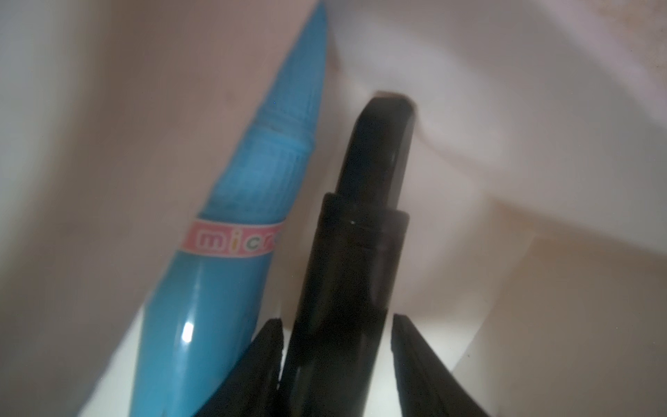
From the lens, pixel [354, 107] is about 9.1 cm away.
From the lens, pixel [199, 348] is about 6.9 cm away.
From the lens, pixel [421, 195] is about 10.6 cm away.
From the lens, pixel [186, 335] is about 6.8 cm away.
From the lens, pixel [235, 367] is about 6.8 cm away.
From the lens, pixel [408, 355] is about 7.6 cm away.
